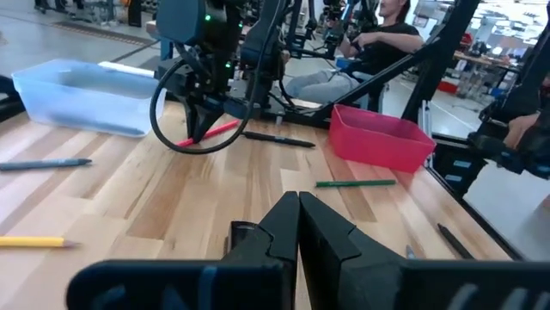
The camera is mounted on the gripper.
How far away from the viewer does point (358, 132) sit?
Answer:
approximately 50.6 centimeters
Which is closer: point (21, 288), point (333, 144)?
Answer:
point (21, 288)
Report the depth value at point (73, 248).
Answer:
approximately 25.4 centimeters
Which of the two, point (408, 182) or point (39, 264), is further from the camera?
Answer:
point (408, 182)
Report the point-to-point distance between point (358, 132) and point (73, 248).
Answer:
approximately 44.0 centimeters
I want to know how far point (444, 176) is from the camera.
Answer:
approximately 72.2 centimeters
